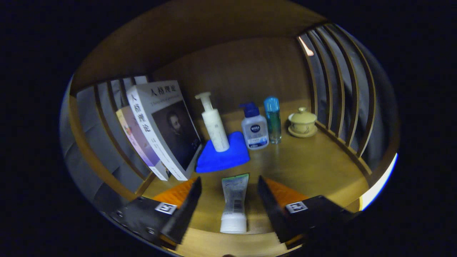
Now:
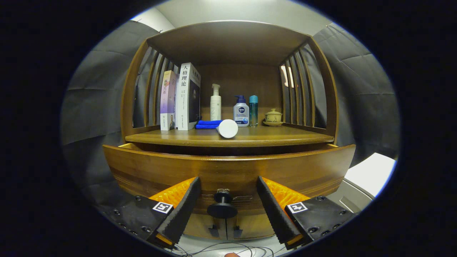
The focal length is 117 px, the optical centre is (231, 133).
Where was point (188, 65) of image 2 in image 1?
[135, 93]
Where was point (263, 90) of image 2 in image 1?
[280, 73]
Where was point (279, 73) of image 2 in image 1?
[297, 46]
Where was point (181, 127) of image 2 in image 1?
[180, 178]
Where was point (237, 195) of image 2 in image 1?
out of view
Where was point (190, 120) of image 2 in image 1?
[187, 161]
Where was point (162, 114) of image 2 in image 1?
[149, 167]
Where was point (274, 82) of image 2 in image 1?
[294, 60]
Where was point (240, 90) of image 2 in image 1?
[246, 83]
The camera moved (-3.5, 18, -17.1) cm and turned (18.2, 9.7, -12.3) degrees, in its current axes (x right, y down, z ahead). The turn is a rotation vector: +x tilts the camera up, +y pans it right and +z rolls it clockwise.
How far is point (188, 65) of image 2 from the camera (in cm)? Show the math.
In image 1: (135, 93)
Lens distortion: too large to triangulate
Depth by eye ≈ 31.0 cm
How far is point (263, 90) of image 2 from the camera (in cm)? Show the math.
In image 1: (280, 73)
Lens distortion: too large to triangulate
Depth by eye ≈ 52.6 cm
